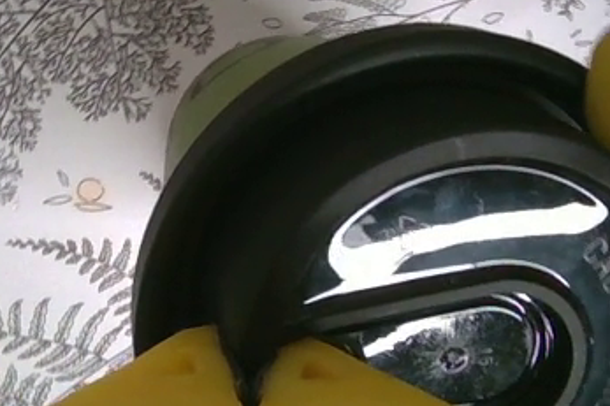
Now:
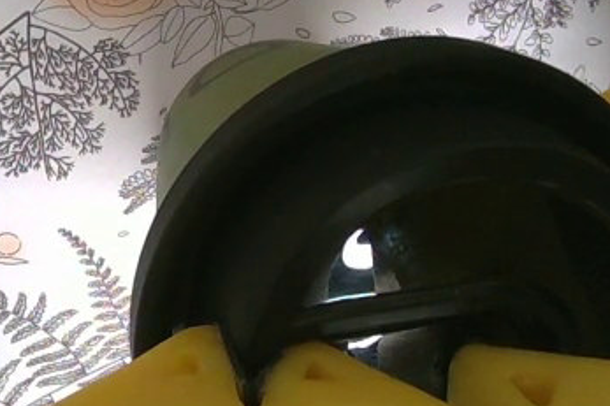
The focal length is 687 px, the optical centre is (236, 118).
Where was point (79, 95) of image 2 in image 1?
[155, 34]
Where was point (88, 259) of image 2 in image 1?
hidden
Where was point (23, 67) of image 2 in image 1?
[98, 8]
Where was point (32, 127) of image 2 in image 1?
[109, 69]
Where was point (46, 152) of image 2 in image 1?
[124, 94]
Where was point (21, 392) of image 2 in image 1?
[111, 342]
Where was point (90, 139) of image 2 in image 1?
[167, 79]
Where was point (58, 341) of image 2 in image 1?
hidden
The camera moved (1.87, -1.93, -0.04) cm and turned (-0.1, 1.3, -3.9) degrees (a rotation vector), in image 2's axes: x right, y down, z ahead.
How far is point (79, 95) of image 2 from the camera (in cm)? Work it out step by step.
In image 1: (155, 34)
Lens distortion: small
Without the rotation = (155, 34) rotated by (0.1, -1.3, 3.9) degrees = (145, 27)
Parallax in y = 27 − 95 = -68 px
Pixels from centre = 27 − 118 = -91 px
Depth = (focal length × move down − pixels from centre × move ahead) ÷ parallax = (687 × (-1.93) − (-91) × (-0.04)) ÷ (-68) = (-1325.91 − 3.64) ÷ (-68) = -1329.55 ÷ (-68) = 19.6 cm
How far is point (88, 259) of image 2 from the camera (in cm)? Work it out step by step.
In image 1: hidden, so can't triangulate
Depth by eye ≈ 20.7 cm
